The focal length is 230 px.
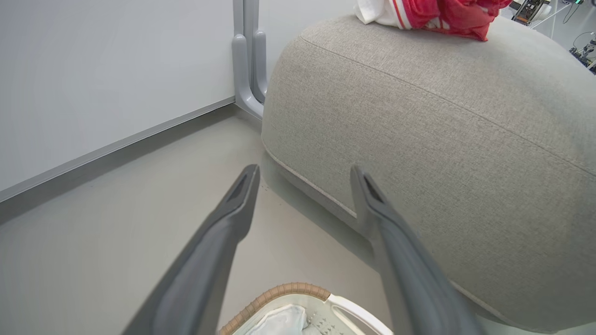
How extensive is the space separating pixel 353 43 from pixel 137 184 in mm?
523

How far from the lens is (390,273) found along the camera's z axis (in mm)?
80

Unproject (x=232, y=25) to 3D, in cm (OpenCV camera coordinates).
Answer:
(-15.9, -36.2, 53.2)

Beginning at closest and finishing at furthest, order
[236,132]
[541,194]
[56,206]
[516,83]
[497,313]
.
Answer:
[541,194], [516,83], [497,313], [56,206], [236,132]

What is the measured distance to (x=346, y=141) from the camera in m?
0.332

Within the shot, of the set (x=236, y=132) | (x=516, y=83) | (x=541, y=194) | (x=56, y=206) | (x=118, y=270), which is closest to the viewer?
(x=541, y=194)

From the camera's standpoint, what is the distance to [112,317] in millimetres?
332

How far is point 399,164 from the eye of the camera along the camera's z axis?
0.981 feet

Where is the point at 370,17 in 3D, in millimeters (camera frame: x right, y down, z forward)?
(111, -244, 340)

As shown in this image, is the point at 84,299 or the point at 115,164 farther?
the point at 115,164

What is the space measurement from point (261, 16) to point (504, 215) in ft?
2.164

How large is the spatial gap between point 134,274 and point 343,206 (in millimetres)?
383

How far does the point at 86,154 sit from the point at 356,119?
53.3cm

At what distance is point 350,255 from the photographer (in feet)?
1.571

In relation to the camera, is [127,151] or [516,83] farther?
[127,151]

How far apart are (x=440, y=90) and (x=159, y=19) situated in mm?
497

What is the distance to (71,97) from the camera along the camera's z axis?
1.229ft

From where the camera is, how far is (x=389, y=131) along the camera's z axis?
292 mm

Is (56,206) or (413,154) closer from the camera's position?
(413,154)

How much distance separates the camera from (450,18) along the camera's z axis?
313 millimetres

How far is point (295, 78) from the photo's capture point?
35.2 centimetres

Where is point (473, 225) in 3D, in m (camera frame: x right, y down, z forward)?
(0.217, 0.062, 0.273)

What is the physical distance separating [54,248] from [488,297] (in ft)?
2.345
